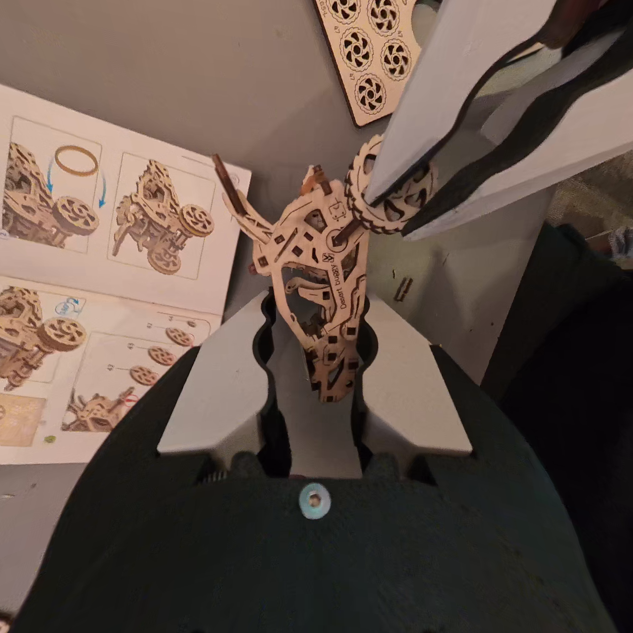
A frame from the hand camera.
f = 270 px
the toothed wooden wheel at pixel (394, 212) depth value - 94 millimetres.
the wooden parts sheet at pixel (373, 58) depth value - 162 millimetres.
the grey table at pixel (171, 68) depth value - 140 millimetres.
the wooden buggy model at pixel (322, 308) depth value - 125 millimetres.
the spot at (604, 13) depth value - 79 millimetres.
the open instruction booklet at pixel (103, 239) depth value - 134 millimetres.
